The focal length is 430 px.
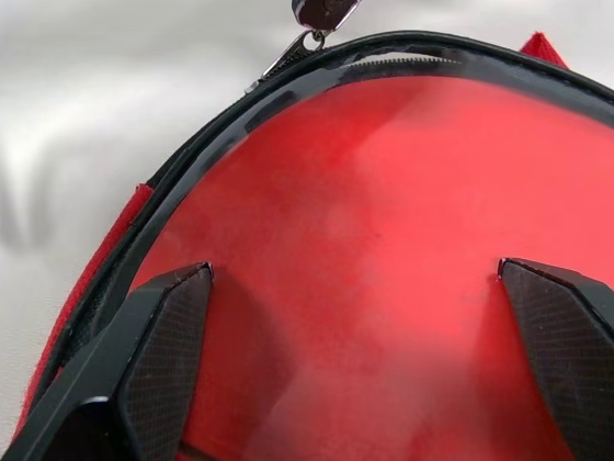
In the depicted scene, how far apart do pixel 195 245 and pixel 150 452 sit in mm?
50

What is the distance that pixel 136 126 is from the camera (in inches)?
5.96

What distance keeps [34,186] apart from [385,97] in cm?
11.4

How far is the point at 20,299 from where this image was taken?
0.386 feet

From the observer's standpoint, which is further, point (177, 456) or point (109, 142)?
point (109, 142)

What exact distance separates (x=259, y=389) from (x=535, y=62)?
12.9 cm

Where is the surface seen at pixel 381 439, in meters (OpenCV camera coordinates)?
(0.015, 0.041, 0.084)

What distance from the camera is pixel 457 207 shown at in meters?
0.11

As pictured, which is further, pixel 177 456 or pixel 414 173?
pixel 414 173

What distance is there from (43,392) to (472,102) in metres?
0.13

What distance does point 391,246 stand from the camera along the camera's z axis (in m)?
0.11

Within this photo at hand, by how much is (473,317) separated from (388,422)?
0.03m

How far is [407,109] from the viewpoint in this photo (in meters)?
0.13

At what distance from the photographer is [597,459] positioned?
0.07m

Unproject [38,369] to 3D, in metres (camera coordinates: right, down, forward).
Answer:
(-0.055, 0.029, 0.088)

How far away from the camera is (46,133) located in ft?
0.49

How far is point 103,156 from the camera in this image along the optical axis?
0.474 feet

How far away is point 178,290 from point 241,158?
0.158ft

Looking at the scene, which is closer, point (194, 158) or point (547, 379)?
point (547, 379)

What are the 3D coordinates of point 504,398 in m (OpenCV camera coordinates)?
(0.041, 0.035, 0.088)

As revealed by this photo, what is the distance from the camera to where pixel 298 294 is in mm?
99
